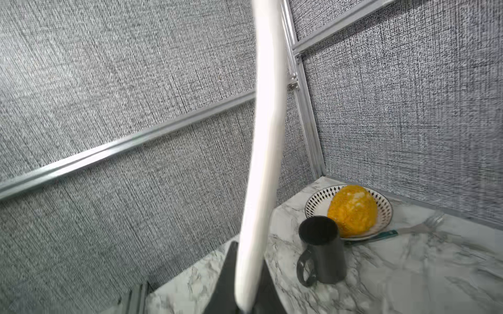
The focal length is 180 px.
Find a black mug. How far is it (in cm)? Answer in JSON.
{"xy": [318, 230], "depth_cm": 39.5}
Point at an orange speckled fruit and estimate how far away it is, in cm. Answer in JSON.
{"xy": [353, 206], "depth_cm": 42.8}
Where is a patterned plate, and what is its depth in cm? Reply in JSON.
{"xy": [318, 202], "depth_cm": 56.7}
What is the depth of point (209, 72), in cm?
56.2
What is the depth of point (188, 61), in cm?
53.4
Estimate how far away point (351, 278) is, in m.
0.356
